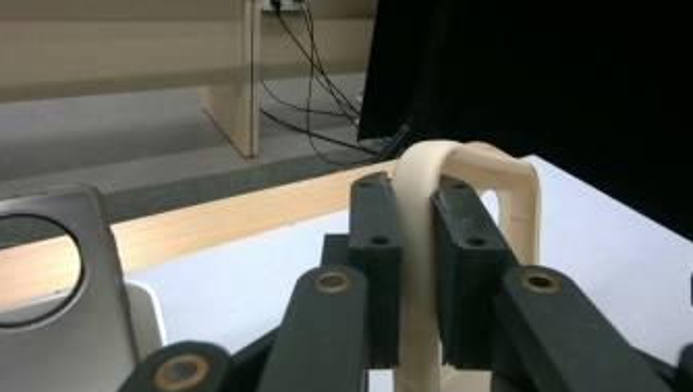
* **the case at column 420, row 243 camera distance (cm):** 9.7
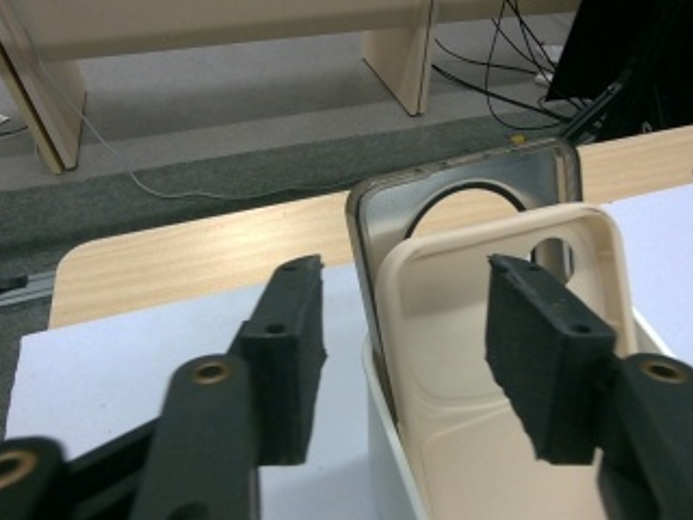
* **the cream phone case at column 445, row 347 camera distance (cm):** 14.1
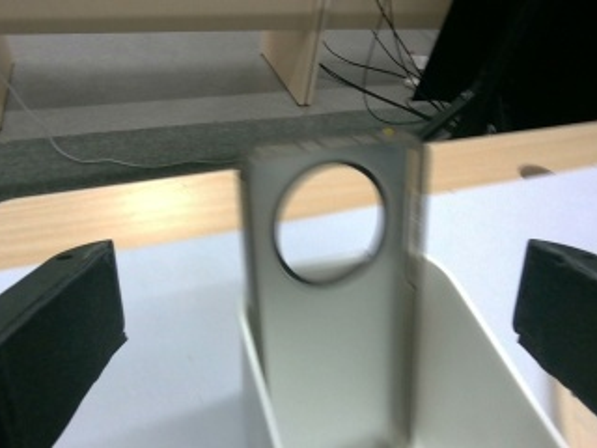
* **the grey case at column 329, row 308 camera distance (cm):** 17.4
